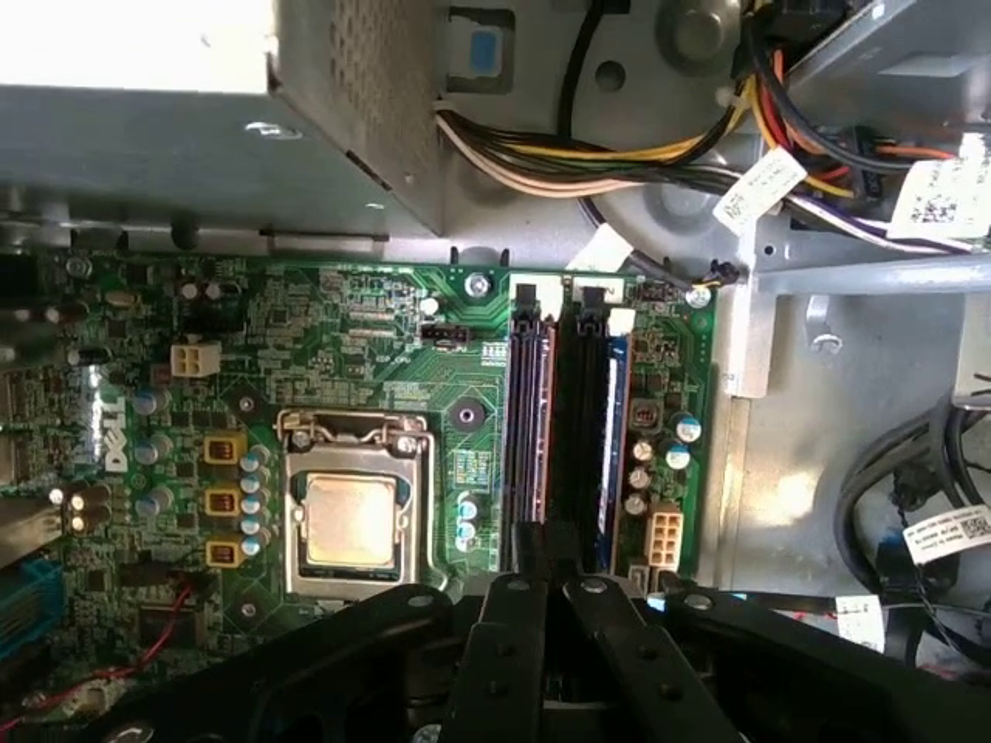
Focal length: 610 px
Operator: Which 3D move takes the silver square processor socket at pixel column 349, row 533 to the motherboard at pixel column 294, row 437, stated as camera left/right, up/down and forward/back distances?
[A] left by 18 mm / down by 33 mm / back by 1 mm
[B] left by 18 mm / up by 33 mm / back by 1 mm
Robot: B
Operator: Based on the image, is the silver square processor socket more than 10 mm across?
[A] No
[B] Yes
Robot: B
